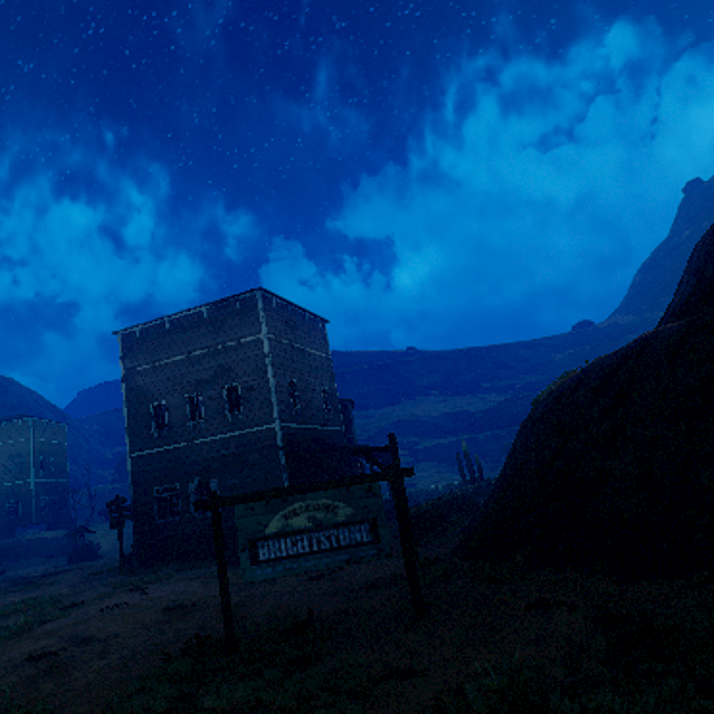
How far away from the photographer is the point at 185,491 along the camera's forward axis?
2733 centimetres

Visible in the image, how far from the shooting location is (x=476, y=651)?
7489 mm

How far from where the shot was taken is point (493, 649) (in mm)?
7542

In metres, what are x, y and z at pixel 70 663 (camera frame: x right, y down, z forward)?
(-4.82, 5.06, 10.19)

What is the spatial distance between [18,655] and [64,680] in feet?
10.4

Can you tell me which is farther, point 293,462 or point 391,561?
point 293,462

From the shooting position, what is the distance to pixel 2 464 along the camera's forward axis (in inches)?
2278

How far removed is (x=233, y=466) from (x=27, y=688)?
17.9 meters

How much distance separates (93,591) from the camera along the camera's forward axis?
20.5 meters

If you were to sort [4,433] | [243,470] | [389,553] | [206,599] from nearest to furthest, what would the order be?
[389,553]
[206,599]
[243,470]
[4,433]

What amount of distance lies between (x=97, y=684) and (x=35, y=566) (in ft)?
143

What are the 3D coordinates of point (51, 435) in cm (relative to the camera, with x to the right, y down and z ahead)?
(-3255, 832, 6260)

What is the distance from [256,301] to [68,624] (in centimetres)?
1605

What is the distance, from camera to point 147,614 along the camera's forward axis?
541 inches

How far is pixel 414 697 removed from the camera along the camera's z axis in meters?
6.40

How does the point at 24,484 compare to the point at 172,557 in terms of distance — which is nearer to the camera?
the point at 172,557

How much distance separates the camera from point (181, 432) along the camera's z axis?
27821 mm

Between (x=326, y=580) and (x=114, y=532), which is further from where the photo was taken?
(x=114, y=532)

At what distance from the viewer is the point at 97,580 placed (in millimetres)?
23991

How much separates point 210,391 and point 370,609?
18.2 m

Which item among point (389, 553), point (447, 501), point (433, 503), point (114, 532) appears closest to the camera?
point (389, 553)

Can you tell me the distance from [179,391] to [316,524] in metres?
19.9

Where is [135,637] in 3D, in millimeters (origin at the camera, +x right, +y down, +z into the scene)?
(-4184, 5196, 11495)
